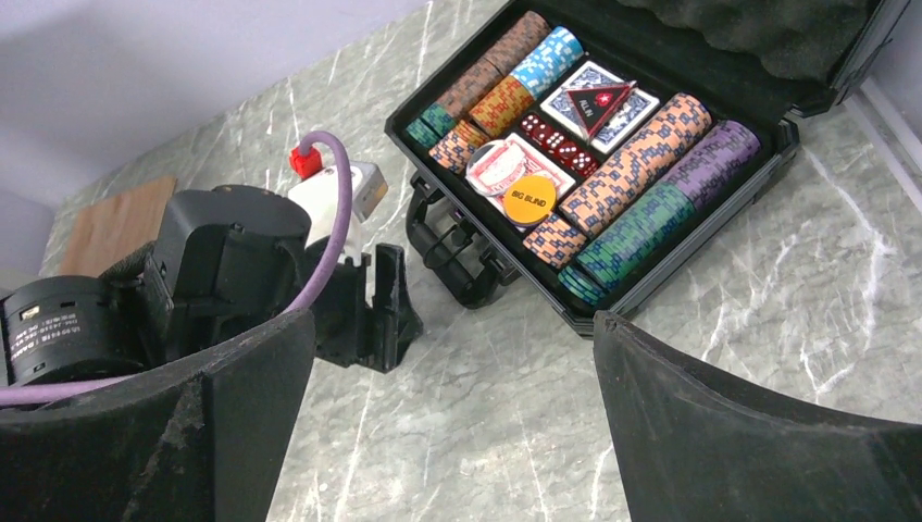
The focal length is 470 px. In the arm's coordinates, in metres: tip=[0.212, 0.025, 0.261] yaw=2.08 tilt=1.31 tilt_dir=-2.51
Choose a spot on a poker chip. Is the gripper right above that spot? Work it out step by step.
Poker chip: at (507, 100)
Going straight down, the gripper lands at: (600, 404)
Gap right in the picture ≈ -0.052 m
Gap up in the picture ≈ 0.280 m
Picture right, in the arm's axes = (cos(yaw), sin(yaw)) = (cos(2.08), sin(2.08)) = (-0.487, 0.873)
Picture up, in the arm's axes = (-sin(yaw), cos(yaw)) = (-0.873, -0.487)
Move = gap right × picture right + gap up × picture up = -0.052 × (-0.487, 0.873) + 0.280 × (-0.873, -0.487) = (-0.219, -0.182) m
Target = tip + move = (0.212, 0.025) + (-0.219, -0.182) = (-0.007, -0.157) m
Distance to move = √((-0.219)² + (-0.182)²) = 0.285 m
Lined up (within 0.02 m)? 0.285 ≥ 0.02, so no
